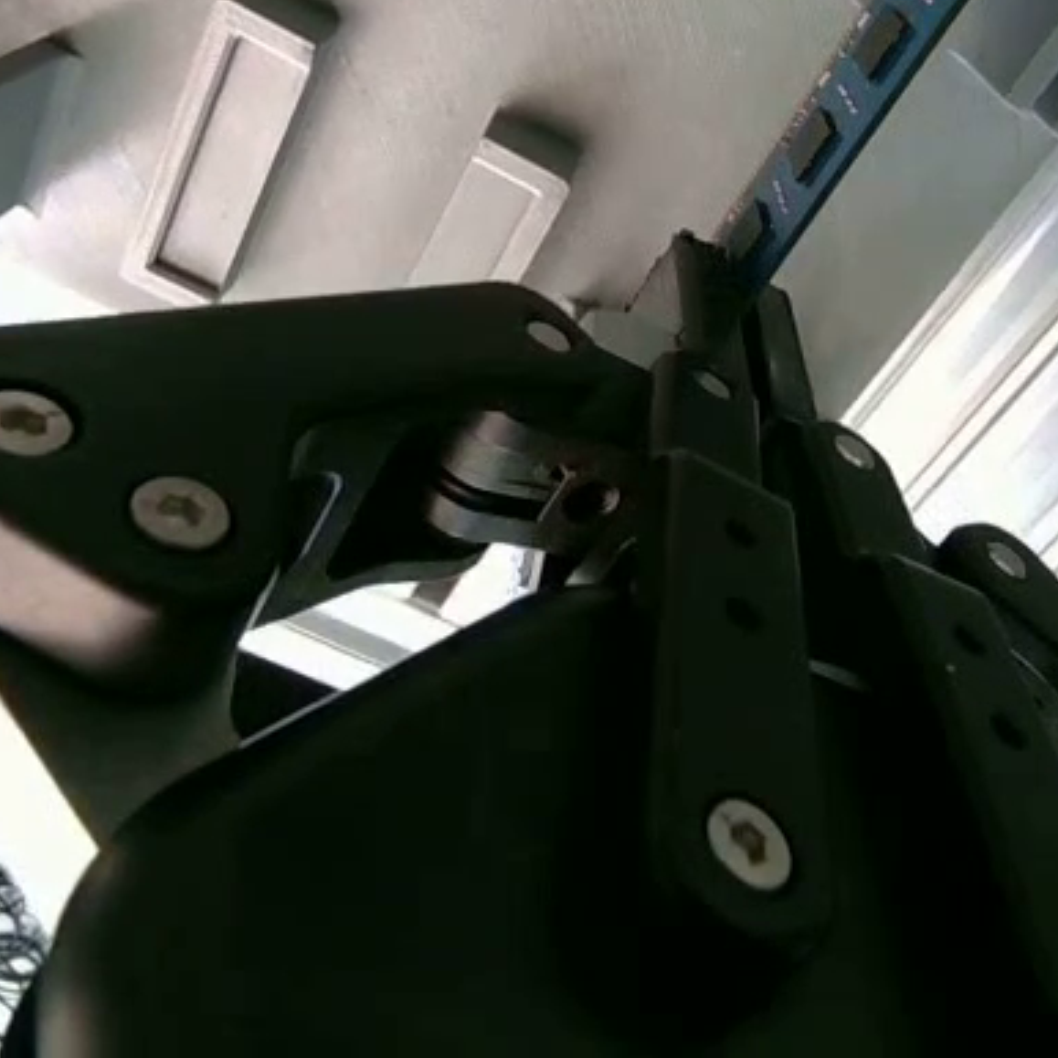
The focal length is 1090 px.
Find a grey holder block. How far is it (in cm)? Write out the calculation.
Position in the image: (245, 86)
Edge pixels: (173, 122), (274, 164)
Size in the image = √((274 - 173)² + (164 - 122)²) = 109 px
Real size ≈ 1.8 cm
Depth = focal length × real size / size in the image = 1090 × 1.8 / 109 = 18.0 cm
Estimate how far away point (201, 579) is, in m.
0.072
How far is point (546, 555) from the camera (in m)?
0.114
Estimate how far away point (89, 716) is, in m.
0.071
